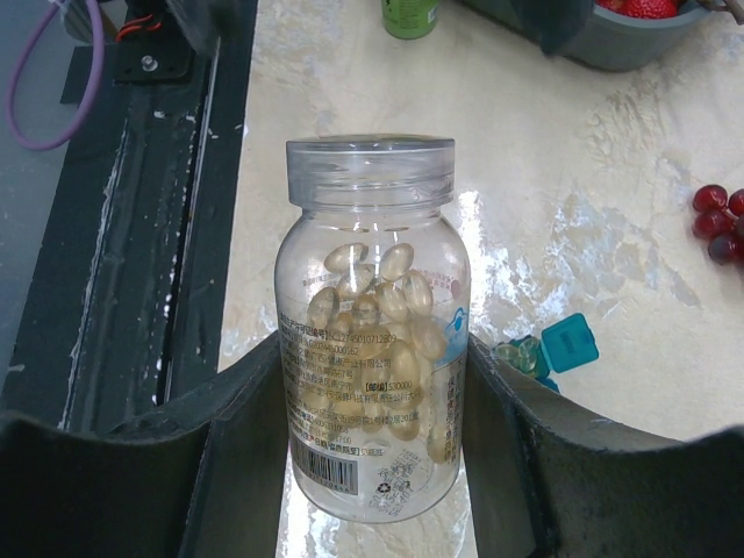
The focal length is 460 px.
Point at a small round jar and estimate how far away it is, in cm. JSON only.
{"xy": [373, 272], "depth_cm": 9.8}
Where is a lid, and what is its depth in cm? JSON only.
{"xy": [337, 173], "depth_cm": 9.3}
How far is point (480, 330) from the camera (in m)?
0.32
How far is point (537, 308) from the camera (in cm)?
32.0
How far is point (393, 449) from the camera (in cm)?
10.9
